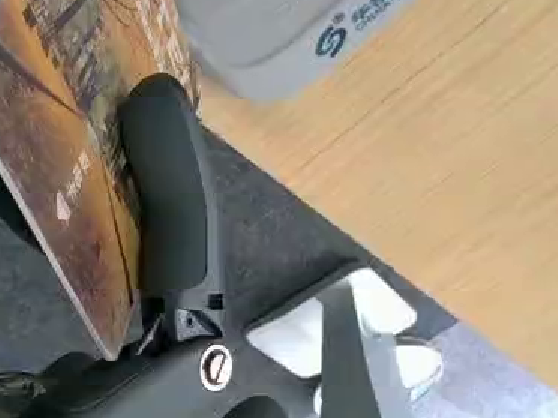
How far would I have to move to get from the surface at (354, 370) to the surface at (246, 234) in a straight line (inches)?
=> 13.9 in
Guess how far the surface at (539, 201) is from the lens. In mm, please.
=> 300 mm
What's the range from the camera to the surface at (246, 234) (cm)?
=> 131.4 cm
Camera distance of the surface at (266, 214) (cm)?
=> 128.8 cm
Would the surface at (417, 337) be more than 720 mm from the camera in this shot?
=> yes
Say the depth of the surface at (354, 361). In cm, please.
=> 134.9 cm
